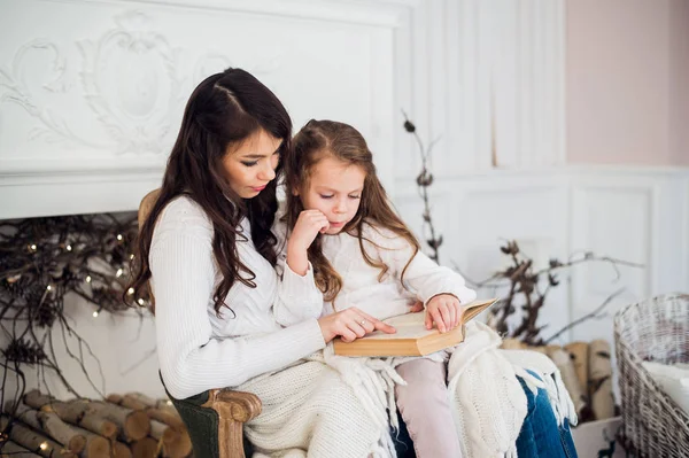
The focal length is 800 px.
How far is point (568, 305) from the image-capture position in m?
3.70

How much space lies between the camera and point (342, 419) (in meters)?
1.63

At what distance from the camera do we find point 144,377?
2.79 meters

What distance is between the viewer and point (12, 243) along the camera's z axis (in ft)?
7.91

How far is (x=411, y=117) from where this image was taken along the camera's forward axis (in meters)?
3.28

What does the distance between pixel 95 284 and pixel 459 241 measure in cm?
156

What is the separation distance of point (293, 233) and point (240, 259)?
0.14 metres

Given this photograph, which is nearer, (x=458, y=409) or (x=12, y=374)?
(x=458, y=409)

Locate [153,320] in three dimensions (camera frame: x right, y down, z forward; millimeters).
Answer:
(-659, 317, 2760)

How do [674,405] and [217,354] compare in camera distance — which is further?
[674,405]

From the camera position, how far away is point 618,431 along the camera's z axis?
2.78 m

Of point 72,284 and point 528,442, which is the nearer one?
point 528,442

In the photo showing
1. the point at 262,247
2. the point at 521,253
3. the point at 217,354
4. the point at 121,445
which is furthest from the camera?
the point at 521,253

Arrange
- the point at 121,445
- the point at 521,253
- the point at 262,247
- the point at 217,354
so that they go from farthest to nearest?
the point at 521,253 > the point at 121,445 > the point at 262,247 > the point at 217,354

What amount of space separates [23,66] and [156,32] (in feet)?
1.28

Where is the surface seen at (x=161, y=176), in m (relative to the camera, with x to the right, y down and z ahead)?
(-0.56, -0.16, 2.46)

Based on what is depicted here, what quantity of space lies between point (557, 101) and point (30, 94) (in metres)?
2.33

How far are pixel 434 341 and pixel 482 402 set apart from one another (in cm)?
21

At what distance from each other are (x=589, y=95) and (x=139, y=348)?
7.38 feet

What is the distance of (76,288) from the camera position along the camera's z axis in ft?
8.52

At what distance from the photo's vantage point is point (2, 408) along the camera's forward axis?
2545 millimetres

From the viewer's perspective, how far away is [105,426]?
7.78 feet

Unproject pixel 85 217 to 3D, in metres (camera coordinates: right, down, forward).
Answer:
(-0.83, -0.04, 2.57)
